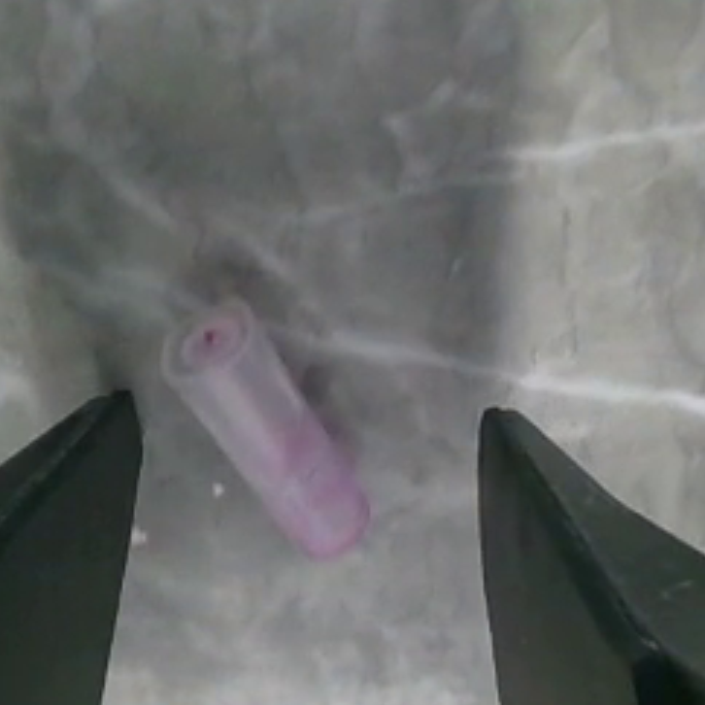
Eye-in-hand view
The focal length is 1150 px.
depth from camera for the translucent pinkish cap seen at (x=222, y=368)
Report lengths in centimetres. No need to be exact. Roughly 14 cm
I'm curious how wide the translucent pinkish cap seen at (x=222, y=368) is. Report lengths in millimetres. Roughly 13 mm
